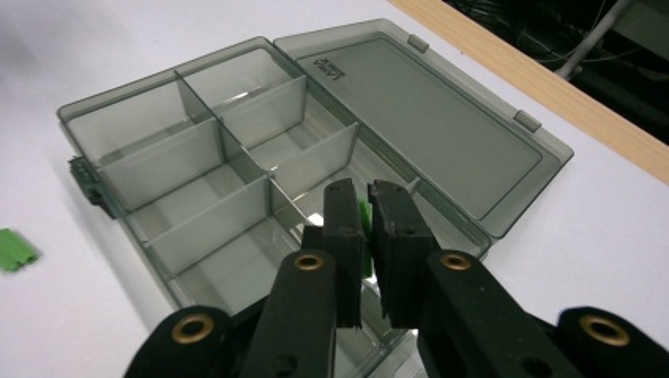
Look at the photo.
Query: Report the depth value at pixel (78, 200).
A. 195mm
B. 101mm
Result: A
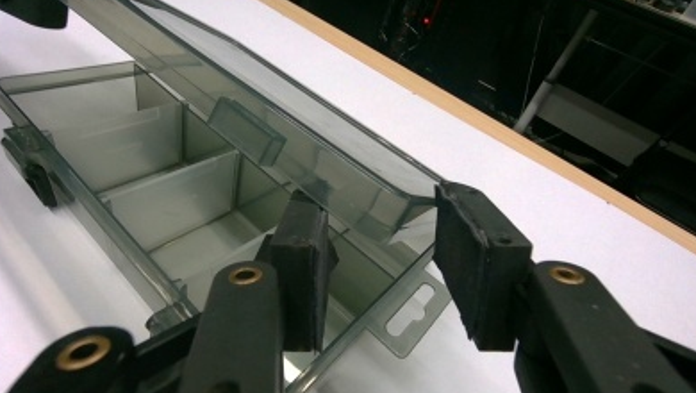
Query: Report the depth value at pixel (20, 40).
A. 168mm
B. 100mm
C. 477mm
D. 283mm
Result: D
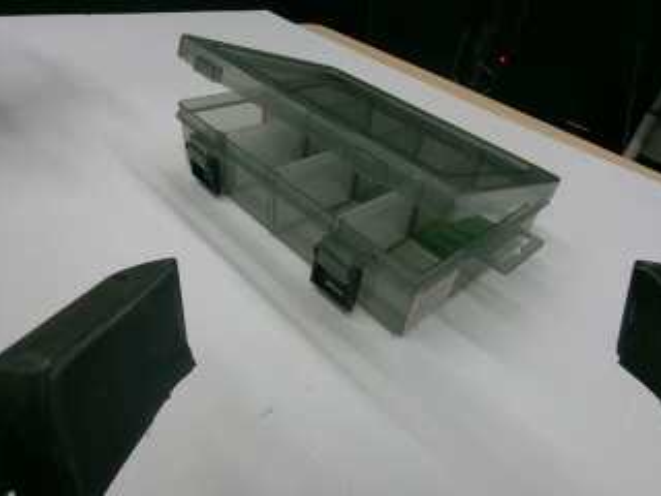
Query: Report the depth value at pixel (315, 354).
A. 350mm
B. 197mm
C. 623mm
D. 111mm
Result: B
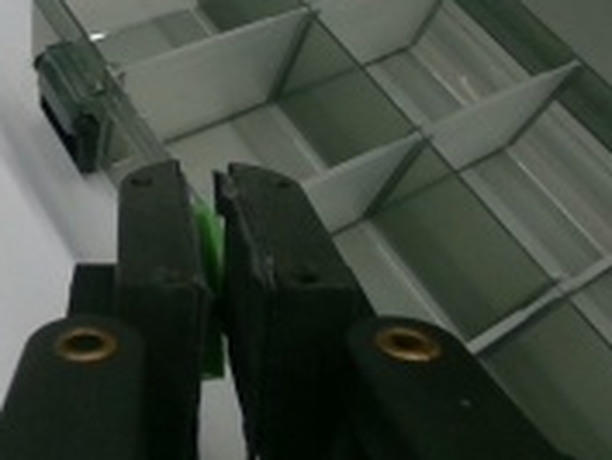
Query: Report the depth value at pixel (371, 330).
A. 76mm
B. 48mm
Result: A
